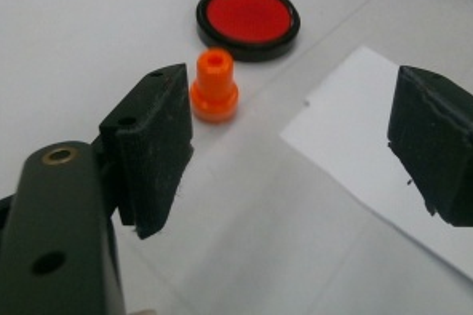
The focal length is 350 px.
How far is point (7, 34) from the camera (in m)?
0.203
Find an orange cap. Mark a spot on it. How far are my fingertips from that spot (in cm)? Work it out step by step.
Where the fingertips would meet: pixel (283, 108), depth: about 10.8 cm
Orange cap: pixel (213, 88), depth: about 17.4 cm
Ahead = object depth - fingertip depth = 17.4 - 10.8 = 6.6 cm
Right of the fingertips: about -3.2 cm
Down from the fingertips: about -1.3 cm
Distance = sqrt(ahead^2 + right^2 + down^2) = sqrt(6.6^2 + (-3.2)^2 + (-1.3)^2) = 7.4 cm
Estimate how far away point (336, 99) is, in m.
0.212
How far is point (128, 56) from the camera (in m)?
0.208
